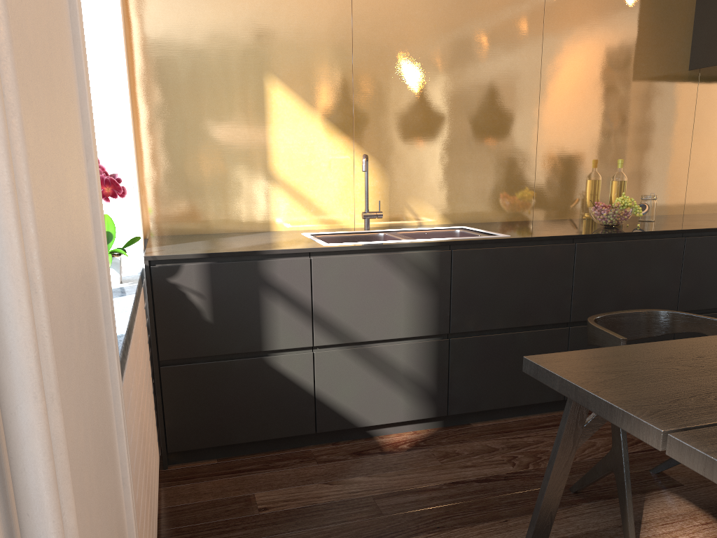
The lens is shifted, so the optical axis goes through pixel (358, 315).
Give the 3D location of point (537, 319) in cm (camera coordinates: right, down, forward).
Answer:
(84, 2, 291)

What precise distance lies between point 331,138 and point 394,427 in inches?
58.1

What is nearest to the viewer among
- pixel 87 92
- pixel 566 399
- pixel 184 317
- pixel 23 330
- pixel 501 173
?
pixel 23 330

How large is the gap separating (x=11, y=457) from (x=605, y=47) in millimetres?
3787

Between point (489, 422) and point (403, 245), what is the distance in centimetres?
99

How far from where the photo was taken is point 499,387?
9.63 ft

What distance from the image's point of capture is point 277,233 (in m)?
3.05

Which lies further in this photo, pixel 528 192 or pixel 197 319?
pixel 528 192

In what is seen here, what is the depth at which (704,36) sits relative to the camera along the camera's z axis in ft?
11.6

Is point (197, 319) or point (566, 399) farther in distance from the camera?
point (566, 399)

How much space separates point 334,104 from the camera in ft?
10.2

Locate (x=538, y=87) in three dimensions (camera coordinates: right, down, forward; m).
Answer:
(0.99, -1.25, 3.41)

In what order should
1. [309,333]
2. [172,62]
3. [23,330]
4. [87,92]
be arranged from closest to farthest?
[23,330], [87,92], [309,333], [172,62]

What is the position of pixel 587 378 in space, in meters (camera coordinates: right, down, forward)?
(0.58, 0.16, 1.58)

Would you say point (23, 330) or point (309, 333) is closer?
point (23, 330)

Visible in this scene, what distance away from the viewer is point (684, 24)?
11.7ft

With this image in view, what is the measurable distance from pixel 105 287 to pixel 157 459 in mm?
1407

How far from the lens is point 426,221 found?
339 cm

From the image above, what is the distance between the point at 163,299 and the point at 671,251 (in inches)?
94.3

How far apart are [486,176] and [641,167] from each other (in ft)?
3.37

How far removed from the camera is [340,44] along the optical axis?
3.05 metres

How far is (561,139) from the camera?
138 inches

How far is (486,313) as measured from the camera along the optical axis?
9.27 feet
